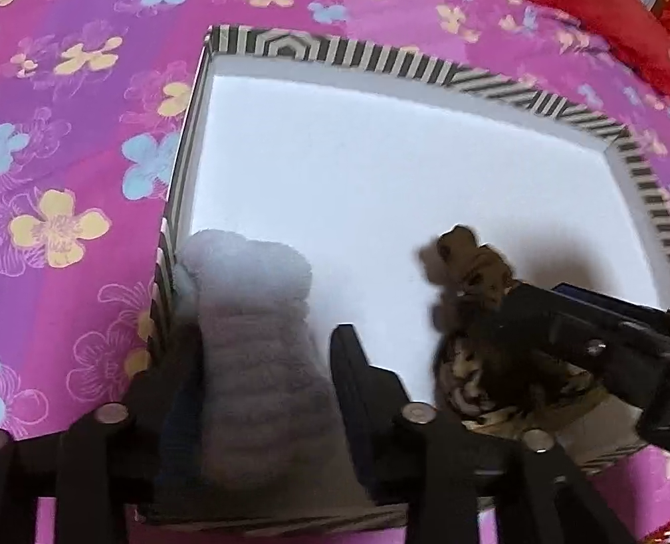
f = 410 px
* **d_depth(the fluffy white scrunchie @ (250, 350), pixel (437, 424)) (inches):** 1
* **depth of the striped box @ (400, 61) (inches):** 8
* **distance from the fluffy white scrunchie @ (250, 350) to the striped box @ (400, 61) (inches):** 7
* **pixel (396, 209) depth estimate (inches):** 8
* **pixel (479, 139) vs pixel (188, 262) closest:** pixel (188, 262)
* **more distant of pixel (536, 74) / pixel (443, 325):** pixel (536, 74)
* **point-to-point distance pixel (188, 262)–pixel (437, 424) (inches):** 3
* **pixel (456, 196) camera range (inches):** 9
